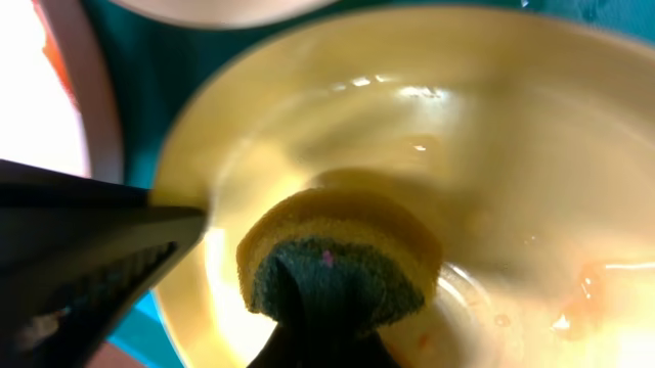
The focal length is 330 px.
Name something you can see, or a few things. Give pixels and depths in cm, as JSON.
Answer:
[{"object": "yellow-green plate", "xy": [462, 133], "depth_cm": 8.9}]

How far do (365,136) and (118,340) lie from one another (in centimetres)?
19.4

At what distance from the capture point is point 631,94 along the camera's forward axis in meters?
0.07

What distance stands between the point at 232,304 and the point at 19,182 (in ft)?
0.31

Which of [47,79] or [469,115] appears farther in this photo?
[47,79]

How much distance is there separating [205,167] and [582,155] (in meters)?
0.11

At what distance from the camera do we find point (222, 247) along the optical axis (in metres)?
0.14

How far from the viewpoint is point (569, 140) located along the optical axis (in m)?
0.08

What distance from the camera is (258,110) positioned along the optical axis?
0.342 ft

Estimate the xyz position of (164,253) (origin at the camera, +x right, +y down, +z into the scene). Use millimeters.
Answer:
(-57, 25, 117)

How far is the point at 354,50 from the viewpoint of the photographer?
86 mm

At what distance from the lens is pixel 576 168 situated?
0.08 metres

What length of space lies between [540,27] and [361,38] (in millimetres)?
39

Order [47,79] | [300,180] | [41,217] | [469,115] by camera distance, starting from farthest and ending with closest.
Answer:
[47,79] → [300,180] → [469,115] → [41,217]

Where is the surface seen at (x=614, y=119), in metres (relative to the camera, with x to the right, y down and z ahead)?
(0.066, -0.015, 0.075)

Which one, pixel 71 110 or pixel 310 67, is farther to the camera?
pixel 71 110

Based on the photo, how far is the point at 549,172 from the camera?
0.09 m

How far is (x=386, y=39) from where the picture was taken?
82mm
